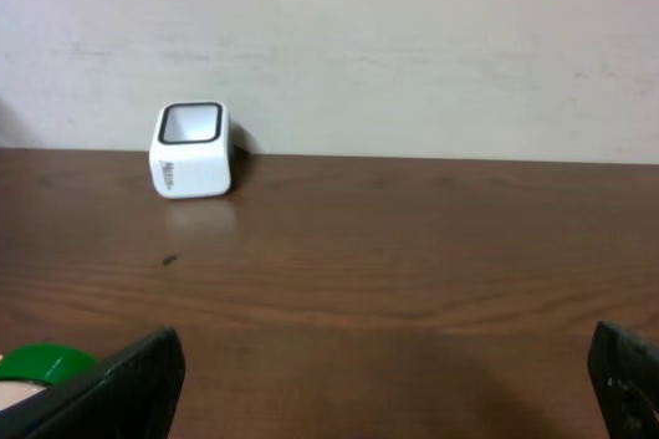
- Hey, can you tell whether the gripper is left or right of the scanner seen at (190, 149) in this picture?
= right
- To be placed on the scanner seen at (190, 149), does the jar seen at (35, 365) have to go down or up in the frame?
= up
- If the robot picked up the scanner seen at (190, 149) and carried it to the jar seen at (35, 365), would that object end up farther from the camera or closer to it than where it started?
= closer
